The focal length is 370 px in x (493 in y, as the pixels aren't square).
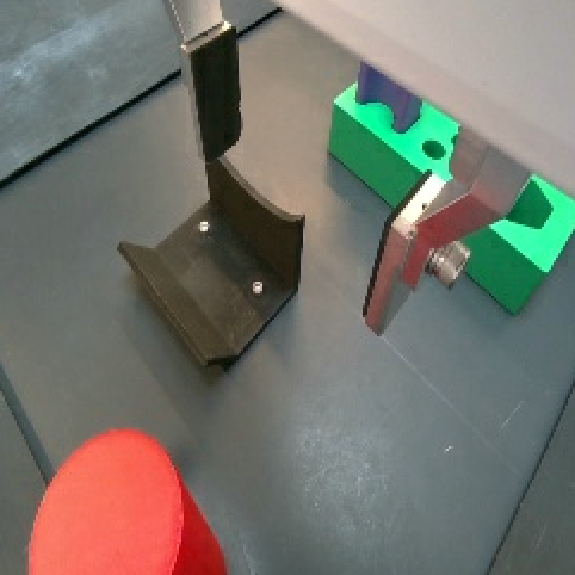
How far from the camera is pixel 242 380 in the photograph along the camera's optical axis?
30.4 cm

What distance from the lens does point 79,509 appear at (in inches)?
4.80

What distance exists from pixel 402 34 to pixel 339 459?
0.248 meters

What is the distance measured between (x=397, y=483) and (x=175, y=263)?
23.4cm

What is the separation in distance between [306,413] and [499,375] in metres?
0.165

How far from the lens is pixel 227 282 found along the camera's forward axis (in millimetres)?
337

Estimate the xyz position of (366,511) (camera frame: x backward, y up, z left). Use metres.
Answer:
(-0.266, -0.120, -0.056)

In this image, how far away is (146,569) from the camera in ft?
0.378

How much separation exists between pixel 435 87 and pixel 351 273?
28.6 centimetres

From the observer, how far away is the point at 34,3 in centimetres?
39.7

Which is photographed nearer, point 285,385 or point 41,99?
point 285,385

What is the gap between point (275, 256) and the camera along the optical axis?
1.089ft

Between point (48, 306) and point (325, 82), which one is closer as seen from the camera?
point (48, 306)

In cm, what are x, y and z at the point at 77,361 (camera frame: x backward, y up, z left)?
(-30.6, -4.7, 17.7)

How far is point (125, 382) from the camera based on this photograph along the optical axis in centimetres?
29.9

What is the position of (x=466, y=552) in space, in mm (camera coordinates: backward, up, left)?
(-257, -136, -122)

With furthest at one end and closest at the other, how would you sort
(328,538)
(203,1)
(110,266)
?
(110,266)
(328,538)
(203,1)

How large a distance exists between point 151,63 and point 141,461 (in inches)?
17.26

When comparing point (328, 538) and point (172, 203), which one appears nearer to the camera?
point (328, 538)

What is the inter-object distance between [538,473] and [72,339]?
374 millimetres

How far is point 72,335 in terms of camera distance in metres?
0.315

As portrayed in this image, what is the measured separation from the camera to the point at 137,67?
453 millimetres

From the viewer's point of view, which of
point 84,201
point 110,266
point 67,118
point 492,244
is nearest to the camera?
point 492,244
